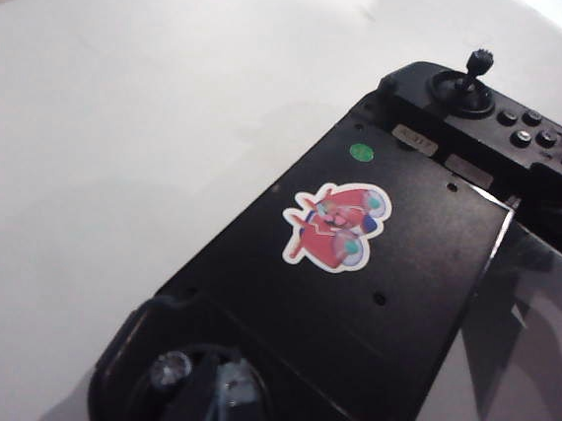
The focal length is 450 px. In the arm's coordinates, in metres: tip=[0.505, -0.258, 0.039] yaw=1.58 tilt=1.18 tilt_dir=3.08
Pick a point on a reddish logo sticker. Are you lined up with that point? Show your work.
Reddish logo sticker: pixel (337, 219)
Where the gripper would land, going straight down: below the image
Error right in the image ≈ 0.042 m
Error up in the image ≈ 0.065 m
Image right, in the arm's axes = (cos(yaw), sin(yaw)) = (cos(1.58), sin(1.58)) = (-0.009, 1.000)
Image up, in the arm's axes = (-sin(yaw), cos(yaw)) = (-1.000, -0.009)
Move = error right × image right + error up × image up = 0.042 × (-0.009, 1.000) + 0.065 × (-1.000, -0.009) = (-0.065, 0.041) m
Goal = tip + move = (0.505, -0.258) + (-0.065, 0.041) = (0.440, -0.217) m
Distance to move = √((-0.065)² + 0.041²) = 0.077 m
Lined up (within 0.02 m)? 0.077 ≥ 0.02, so no
